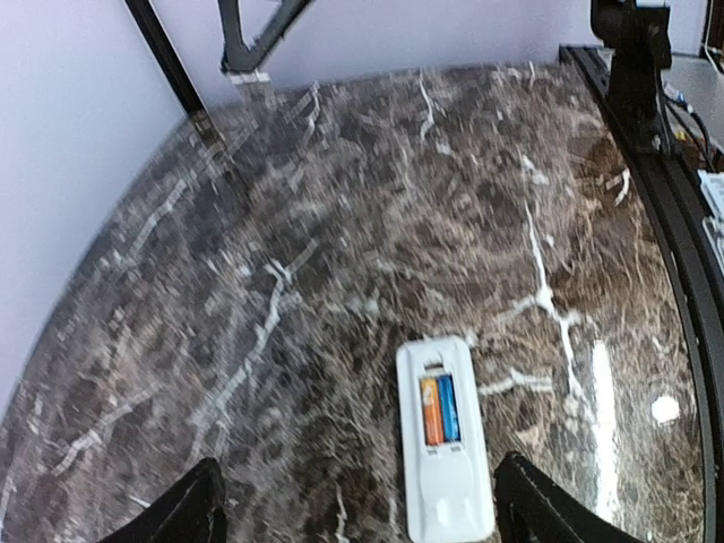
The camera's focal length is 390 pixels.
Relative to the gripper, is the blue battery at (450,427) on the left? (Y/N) N
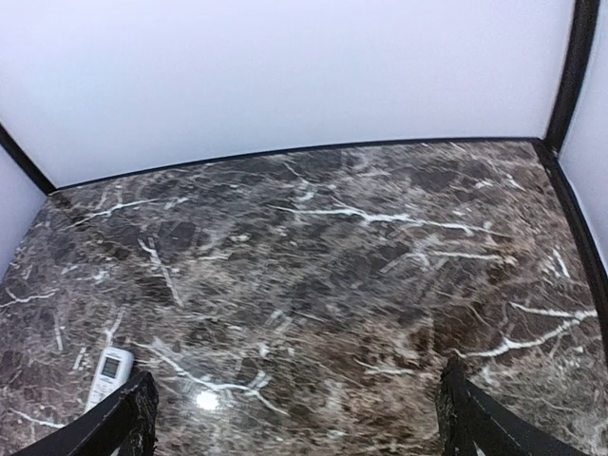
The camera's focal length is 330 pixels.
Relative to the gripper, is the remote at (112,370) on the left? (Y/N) Y
